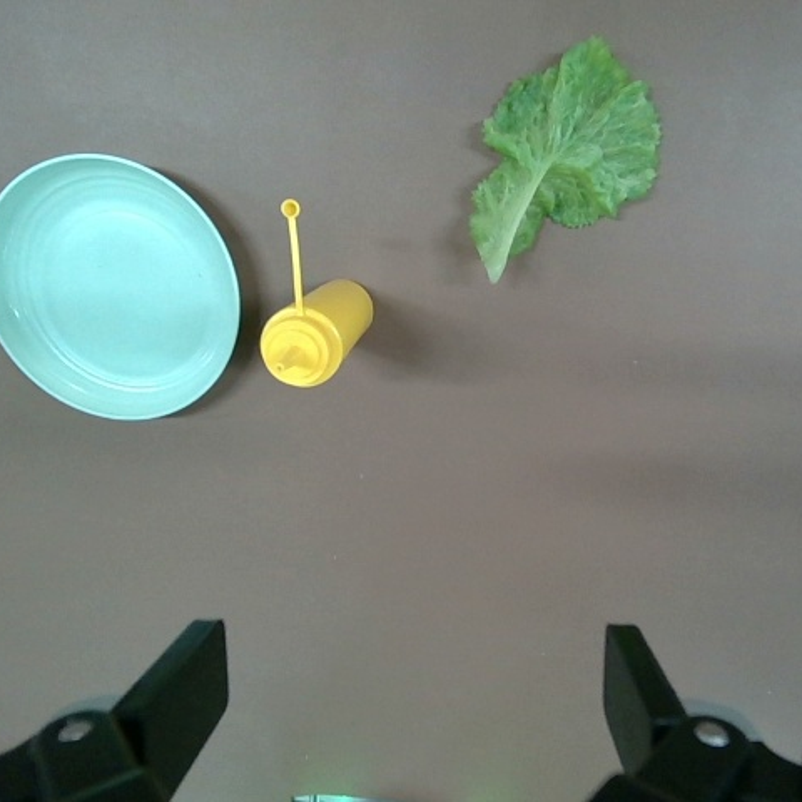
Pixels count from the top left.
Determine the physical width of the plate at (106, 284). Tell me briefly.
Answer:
About 7.9 inches across.
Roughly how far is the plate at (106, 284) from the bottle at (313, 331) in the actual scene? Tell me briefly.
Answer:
Around 9.6 inches.
